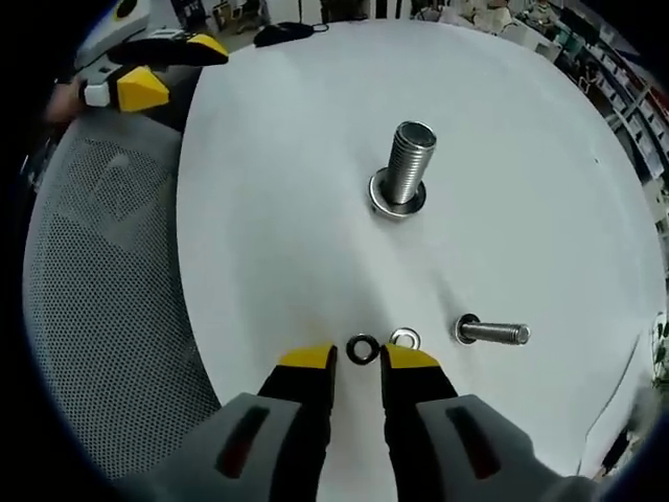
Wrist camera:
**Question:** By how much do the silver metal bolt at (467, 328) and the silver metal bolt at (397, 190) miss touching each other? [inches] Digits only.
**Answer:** 2.8

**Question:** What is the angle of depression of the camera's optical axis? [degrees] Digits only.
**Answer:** 74

